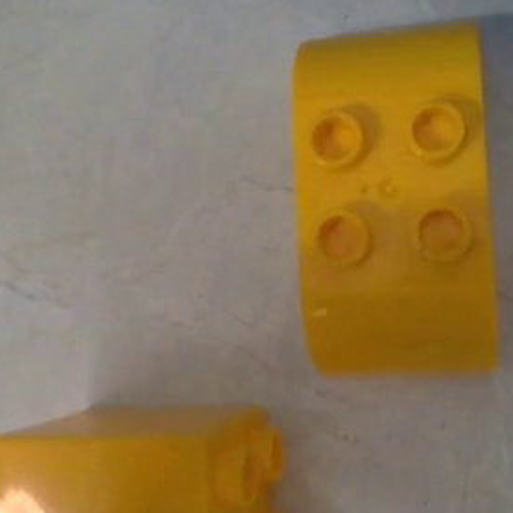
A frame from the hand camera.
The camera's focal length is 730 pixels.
Considering only horizontal position, should the yellow lego near (390, 117) be moved right or left to be centred in the frame?
(A) left (B) right

(A)

Is the yellow lego near (390, 117) wider than a width of 70 millimetres?
(A) No (B) Yes

(A)

